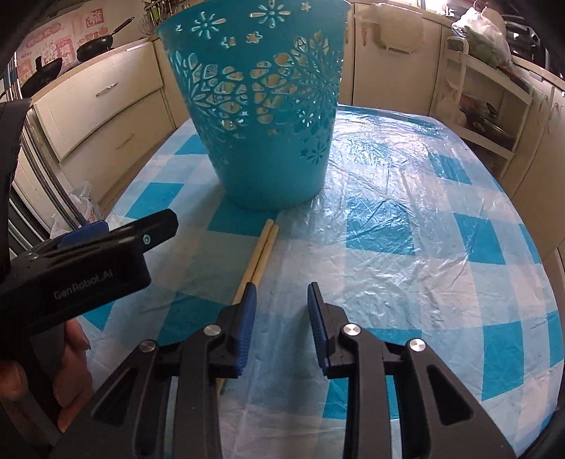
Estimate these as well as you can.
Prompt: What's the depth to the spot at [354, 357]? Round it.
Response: 6 cm

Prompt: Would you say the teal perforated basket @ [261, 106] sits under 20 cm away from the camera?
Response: Yes

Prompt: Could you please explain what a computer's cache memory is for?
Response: Cache memory keeps frequently used data close to the processor so that it can be accessed more quickly.

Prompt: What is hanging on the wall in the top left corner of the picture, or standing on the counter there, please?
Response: Dark pans on the counter

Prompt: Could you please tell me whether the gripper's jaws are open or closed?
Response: The gripper's jaws are open, with a clear gap between them.

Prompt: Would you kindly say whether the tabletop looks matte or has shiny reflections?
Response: The tabletop has shiny reflections where light catches its wrinkled covering.

